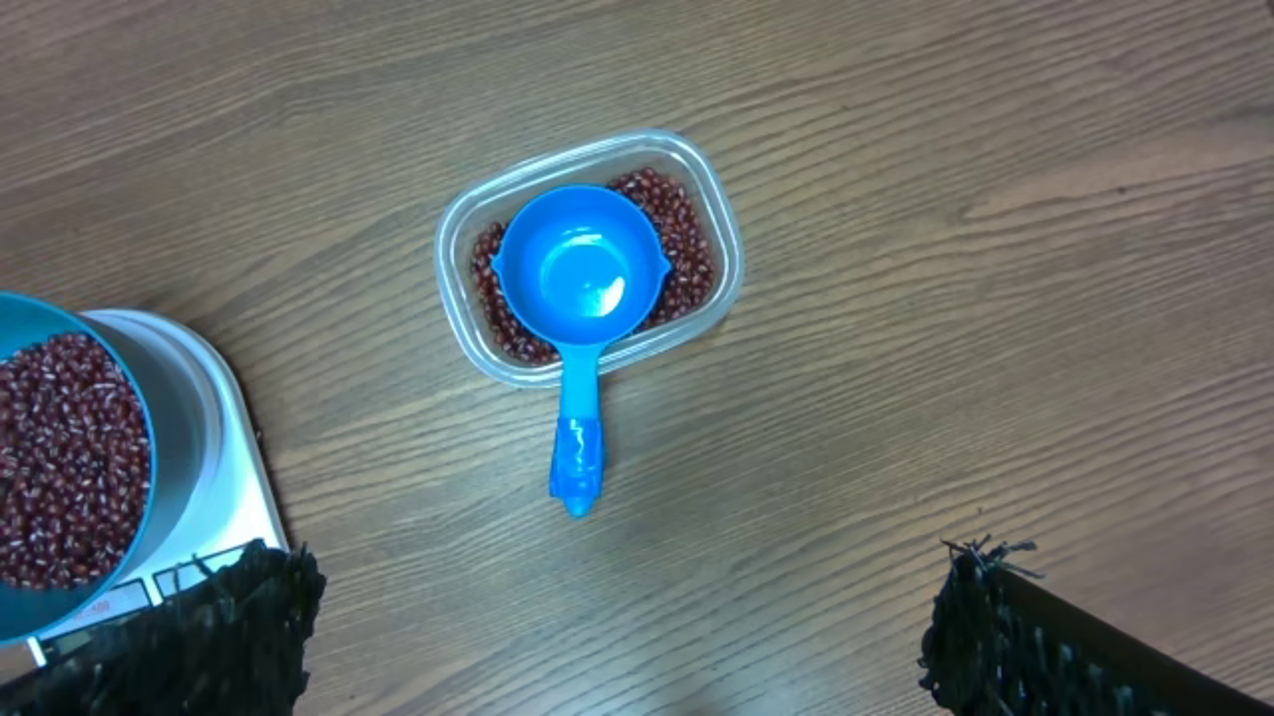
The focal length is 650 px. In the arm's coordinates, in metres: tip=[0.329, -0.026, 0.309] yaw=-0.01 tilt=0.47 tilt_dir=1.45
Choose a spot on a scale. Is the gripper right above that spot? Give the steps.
Scale: pixel (231, 514)
Spot straight below the gripper: (607, 442)
Offset right in the picture: about -0.221 m
Offset up in the picture: about -0.050 m
Picture right, in the arm's axes = (cos(yaw), sin(yaw)) = (cos(-0.01), sin(-0.01)) = (1.000, -0.010)
Picture up, in the arm's axes = (-sin(yaw), cos(yaw)) = (0.010, 1.000)
Move = offset right * picture right + offset up * picture up = -0.221 * (1.000, -0.010) + (-0.050) * (0.010, 1.000) = (-0.222, -0.048) m
New position = tip + move = (0.329, -0.026) + (-0.222, -0.048) = (0.107, -0.074) m
Length of the move = sqrt((-0.222)^2 + (-0.048)^2) = 0.227 m
Lined up (within 0.02 m)? 0.227 >= 0.02, so no
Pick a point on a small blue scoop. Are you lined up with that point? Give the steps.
Small blue scoop: pixel (582, 265)
Spot straight below the gripper: (607, 442)
Offset right in the picture: about -0.015 m
Offset up in the picture: about 0.099 m
Picture right, in the arm's axes = (cos(yaw), sin(yaw)) = (cos(-0.01), sin(-0.01)) = (1.000, -0.010)
Picture up, in the arm's axes = (-sin(yaw), cos(yaw)) = (0.010, 1.000)
Move = offset right * picture right + offset up * picture up = -0.015 * (1.000, -0.010) + 0.099 * (0.010, 1.000) = (-0.014, 0.099) m
New position = tip + move = (0.329, -0.026) + (-0.014, 0.099) = (0.315, 0.073) m
Length of the move = sqrt((-0.014)^2 + 0.099^2) = 0.100 m
Lined up (within 0.02 m)? 0.100 >= 0.02, so no
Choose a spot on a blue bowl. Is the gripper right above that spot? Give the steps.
Blue bowl: pixel (36, 609)
Spot straight below the gripper: (607, 442)
Offset right in the picture: about -0.282 m
Offset up in the picture: about -0.086 m
Picture right, in the arm's axes = (cos(yaw), sin(yaw)) = (cos(-0.01), sin(-0.01)) = (1.000, -0.010)
Picture up, in the arm's axes = (-sin(yaw), cos(yaw)) = (0.010, 1.000)
Move = offset right * picture right + offset up * picture up = -0.282 * (1.000, -0.010) + (-0.086) * (0.010, 1.000) = (-0.283, -0.083) m
New position = tip + move = (0.329, -0.026) + (-0.283, -0.083) = (0.046, -0.109) m
Length of the move = sqrt((-0.283)^2 + (-0.083)^2) = 0.295 m
Lined up (within 0.02 m)? 0.295 >= 0.02, so no
